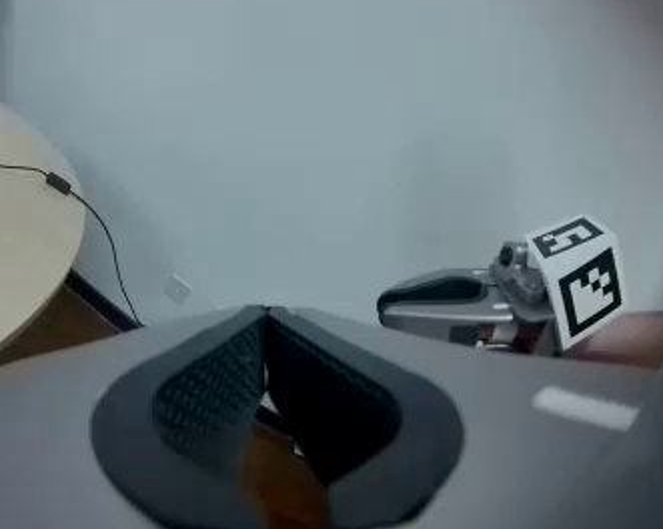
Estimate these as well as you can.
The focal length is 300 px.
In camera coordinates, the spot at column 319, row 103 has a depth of 81.1 centimeters.
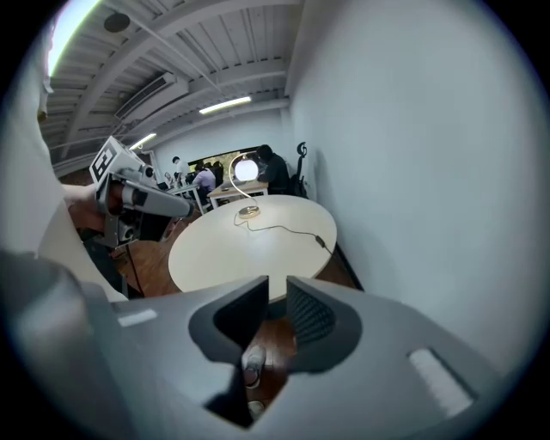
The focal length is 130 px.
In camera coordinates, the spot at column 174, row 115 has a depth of 264.9 centimeters.
